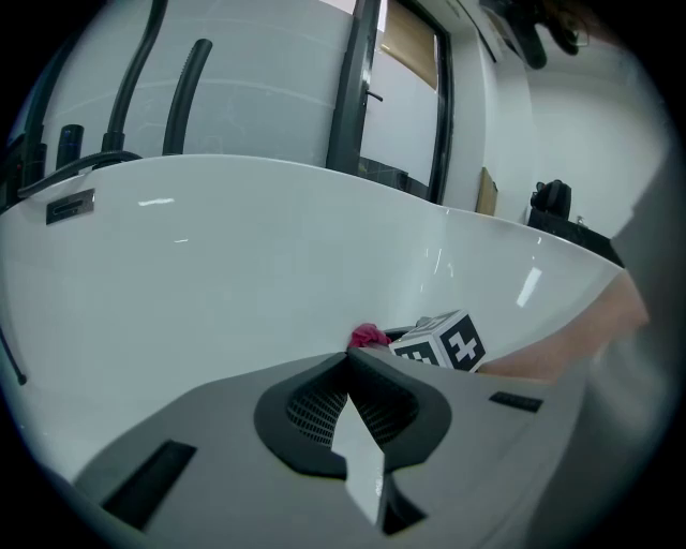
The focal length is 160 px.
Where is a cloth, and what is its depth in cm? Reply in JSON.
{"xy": [370, 336], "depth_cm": 27.2}
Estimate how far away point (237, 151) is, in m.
0.457
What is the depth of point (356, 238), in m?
0.252
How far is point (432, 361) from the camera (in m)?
0.137
